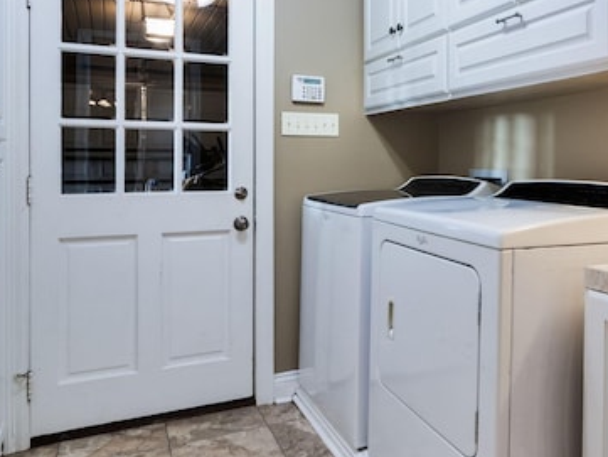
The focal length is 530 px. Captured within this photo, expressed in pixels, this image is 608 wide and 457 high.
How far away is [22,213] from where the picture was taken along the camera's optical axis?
7.49 feet

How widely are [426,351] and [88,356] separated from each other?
5.03 ft

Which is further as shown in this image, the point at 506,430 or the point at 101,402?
the point at 101,402

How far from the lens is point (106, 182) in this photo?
2.38 meters

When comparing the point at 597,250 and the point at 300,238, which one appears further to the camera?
the point at 300,238

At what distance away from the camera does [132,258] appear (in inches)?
95.1

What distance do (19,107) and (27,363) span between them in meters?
1.01

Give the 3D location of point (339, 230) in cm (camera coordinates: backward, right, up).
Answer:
(-210, 15, 0)

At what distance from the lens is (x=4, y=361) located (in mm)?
2245

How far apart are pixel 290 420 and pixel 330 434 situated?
30 cm

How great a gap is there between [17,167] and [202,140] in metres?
0.71

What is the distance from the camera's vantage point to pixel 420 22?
2.05m

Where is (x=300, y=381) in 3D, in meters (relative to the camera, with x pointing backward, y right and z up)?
(-2.63, 0.00, -0.72)

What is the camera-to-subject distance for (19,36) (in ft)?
7.24

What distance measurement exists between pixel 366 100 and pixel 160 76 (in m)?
0.95

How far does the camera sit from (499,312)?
47.6 inches

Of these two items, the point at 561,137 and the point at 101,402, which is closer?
the point at 561,137

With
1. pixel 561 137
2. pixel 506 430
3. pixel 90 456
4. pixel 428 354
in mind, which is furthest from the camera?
pixel 90 456

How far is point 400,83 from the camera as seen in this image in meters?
2.26

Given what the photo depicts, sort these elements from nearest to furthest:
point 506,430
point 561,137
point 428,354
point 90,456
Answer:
point 506,430 → point 428,354 → point 561,137 → point 90,456

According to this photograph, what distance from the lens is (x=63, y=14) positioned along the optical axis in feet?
7.46

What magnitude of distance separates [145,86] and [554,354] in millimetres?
1939

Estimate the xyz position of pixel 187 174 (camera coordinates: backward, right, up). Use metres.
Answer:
(-2.47, -0.50, 0.25)
